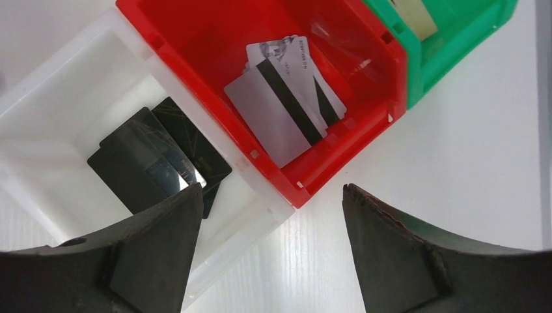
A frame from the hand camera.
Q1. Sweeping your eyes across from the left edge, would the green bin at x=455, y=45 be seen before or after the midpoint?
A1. after

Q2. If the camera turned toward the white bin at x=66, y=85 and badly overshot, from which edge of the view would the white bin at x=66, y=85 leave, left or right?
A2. right

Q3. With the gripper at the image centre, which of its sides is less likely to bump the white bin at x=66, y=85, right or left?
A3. right

